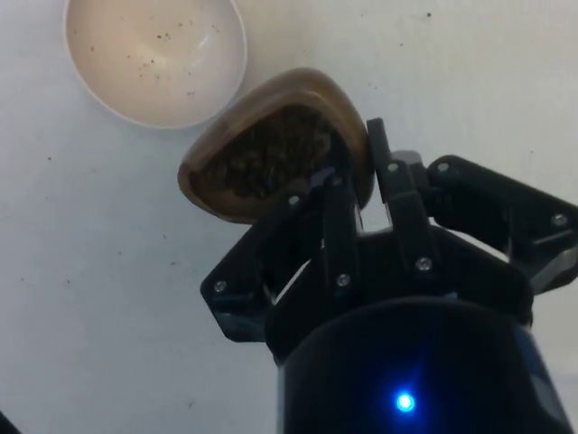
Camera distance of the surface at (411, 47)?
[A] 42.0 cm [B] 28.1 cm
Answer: A
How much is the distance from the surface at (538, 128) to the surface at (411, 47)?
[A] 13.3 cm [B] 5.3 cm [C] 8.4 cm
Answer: A
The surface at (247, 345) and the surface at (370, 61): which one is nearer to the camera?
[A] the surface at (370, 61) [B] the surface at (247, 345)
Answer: A
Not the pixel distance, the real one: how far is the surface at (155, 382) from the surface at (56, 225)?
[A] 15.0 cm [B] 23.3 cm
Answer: B
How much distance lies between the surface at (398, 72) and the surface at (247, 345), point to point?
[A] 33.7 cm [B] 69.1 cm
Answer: A
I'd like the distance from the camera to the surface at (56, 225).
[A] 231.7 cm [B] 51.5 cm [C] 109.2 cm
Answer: B
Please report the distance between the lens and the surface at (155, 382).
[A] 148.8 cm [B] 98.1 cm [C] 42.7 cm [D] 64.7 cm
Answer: D
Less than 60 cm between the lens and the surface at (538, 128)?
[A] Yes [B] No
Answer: A
